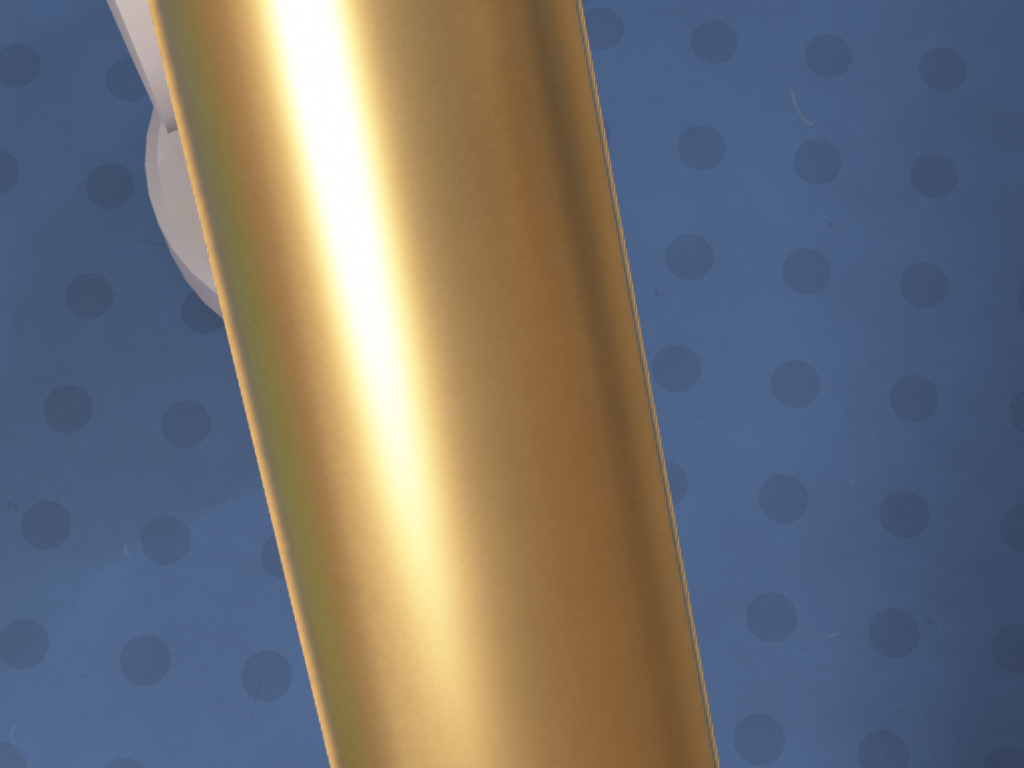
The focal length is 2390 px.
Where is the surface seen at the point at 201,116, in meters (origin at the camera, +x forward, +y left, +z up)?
(0.336, 0.044, 0.038)

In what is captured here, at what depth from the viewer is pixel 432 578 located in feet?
1.135

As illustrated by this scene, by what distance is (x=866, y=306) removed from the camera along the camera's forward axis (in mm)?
710

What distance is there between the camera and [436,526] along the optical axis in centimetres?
34.3

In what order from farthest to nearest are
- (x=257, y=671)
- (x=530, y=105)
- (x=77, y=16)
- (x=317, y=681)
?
(x=77, y=16) > (x=257, y=671) > (x=317, y=681) > (x=530, y=105)

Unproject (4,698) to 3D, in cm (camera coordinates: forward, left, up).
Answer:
(67.7, 14.4, -8.9)

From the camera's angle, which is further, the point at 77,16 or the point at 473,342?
the point at 77,16

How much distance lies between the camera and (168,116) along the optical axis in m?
0.523

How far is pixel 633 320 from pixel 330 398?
1.93 inches

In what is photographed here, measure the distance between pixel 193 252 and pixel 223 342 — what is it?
0.039 meters

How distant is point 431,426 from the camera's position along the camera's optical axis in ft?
1.109

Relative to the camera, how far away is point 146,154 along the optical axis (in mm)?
690

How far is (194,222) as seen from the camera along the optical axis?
68.0 centimetres

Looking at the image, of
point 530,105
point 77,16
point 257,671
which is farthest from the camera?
point 77,16

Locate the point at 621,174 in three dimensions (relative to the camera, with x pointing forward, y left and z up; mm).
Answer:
(721, -33, 63)

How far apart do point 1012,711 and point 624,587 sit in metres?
0.350

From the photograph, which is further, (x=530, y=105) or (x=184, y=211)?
(x=184, y=211)

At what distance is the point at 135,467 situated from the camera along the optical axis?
2.284ft

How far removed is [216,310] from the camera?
70.1cm

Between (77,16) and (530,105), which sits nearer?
(530,105)

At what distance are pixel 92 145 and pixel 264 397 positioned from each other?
1.286 ft

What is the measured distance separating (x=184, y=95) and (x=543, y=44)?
52 millimetres

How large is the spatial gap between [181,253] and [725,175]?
0.545ft
